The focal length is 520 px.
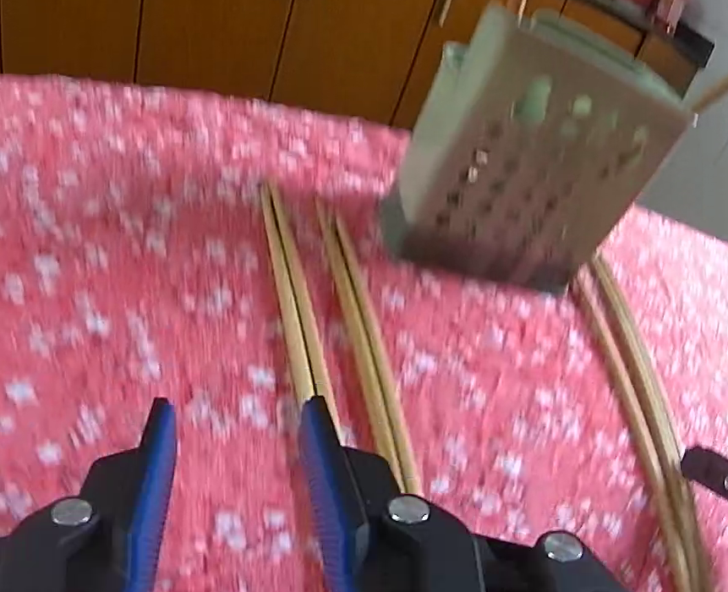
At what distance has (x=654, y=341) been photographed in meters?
0.338

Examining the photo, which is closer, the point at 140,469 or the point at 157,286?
the point at 140,469

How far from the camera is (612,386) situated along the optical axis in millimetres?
283

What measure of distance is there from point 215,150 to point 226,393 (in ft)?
0.547

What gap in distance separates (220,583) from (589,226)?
258mm

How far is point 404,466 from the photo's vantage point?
0.192 meters

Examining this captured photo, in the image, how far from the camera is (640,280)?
39.0 centimetres

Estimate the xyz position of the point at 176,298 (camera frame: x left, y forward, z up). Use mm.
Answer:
(80, 212, -1)

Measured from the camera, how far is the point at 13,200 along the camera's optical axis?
0.213 meters

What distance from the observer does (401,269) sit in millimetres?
281

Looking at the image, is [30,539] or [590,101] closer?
[30,539]

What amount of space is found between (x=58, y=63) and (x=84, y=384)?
1324 millimetres

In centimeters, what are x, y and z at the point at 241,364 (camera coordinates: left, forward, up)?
(4.9, 20.3, -2.8)

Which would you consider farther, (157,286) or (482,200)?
(482,200)

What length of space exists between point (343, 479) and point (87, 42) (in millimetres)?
1389

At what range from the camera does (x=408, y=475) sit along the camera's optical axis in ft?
0.622

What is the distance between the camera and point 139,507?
7.3cm
